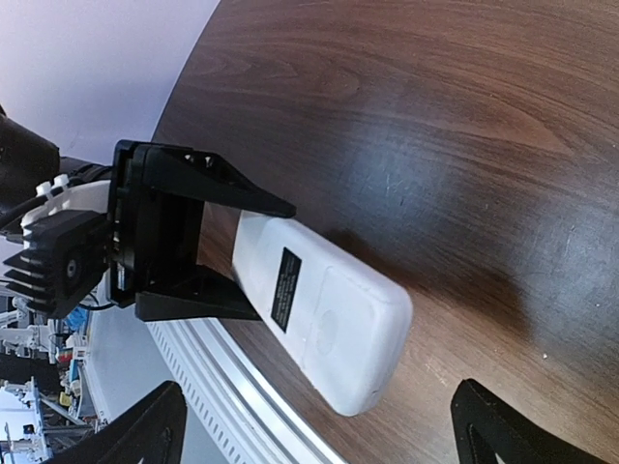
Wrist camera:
<question>Answer this for the image: the spot at (59, 390) closer to the camera than the remote at pixel (319, 307)? Write 1 for yes and 0 for no.</question>
<answer>0</answer>
<question>Give the depth of the spot at (44, 239) relative to the camera.</question>
<answer>8.5cm</answer>
<question>What's the camera's distance to the spot at (103, 153)?</question>
<answer>53.2cm</answer>
<question>What's the z-distance of the spot at (346, 31) from the camera?</question>
<answer>28.7cm</answer>
<question>Estimate, in the real 3D scene, the distance from the spot at (44, 239) to the remote at pixel (319, 307).</question>
<answer>10.4cm</answer>
<question>Between the spot at (392, 185) and the spot at (270, 324), how far is it?</question>
<answer>13.4cm</answer>
<question>How far is the spot at (103, 153) to the spot at (346, 31)?</question>
<answer>50.6cm</answer>
